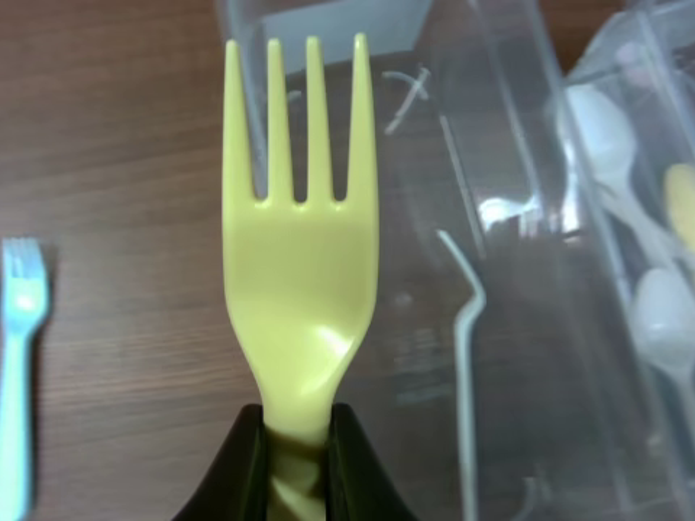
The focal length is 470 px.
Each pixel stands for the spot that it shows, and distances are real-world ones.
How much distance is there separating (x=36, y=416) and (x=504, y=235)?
0.971ft

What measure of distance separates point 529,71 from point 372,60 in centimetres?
10.1

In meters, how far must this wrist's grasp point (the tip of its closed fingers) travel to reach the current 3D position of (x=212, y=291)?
0.192

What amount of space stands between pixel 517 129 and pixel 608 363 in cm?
15.3

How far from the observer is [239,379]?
268mm

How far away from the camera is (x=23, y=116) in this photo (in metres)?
0.272

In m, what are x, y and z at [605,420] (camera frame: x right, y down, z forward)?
(0.151, 0.094, 0.291)

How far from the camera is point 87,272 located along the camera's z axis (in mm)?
265

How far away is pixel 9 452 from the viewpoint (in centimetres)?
24.4

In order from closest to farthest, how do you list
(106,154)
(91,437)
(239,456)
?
(239,456) → (91,437) → (106,154)

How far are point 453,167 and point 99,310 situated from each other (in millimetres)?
231

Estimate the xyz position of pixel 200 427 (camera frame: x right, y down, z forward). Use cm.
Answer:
(-8.5, 9.6, 26.2)

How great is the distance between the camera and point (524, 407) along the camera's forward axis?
0.286 m

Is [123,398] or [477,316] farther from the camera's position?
[477,316]

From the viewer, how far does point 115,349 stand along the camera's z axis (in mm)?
261

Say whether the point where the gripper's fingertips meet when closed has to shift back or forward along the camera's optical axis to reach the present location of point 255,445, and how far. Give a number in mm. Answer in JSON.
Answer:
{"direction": "back", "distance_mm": 22}

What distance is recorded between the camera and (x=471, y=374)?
0.285m

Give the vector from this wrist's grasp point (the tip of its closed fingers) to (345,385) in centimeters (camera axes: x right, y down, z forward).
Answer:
(0.8, 3.9, 18.0)

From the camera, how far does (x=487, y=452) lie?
280mm

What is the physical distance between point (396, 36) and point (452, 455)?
0.805 ft

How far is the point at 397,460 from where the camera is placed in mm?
273

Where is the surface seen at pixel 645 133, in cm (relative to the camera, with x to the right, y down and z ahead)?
(18.5, -7.9, 31.2)

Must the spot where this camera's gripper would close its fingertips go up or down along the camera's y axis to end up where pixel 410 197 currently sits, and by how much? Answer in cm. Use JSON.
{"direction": "up", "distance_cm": 7.3}

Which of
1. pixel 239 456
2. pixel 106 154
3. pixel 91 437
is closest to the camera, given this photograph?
pixel 239 456

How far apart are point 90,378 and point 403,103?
0.252 metres

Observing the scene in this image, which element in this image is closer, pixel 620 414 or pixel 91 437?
pixel 91 437

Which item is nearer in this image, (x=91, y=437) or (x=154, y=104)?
(x=91, y=437)
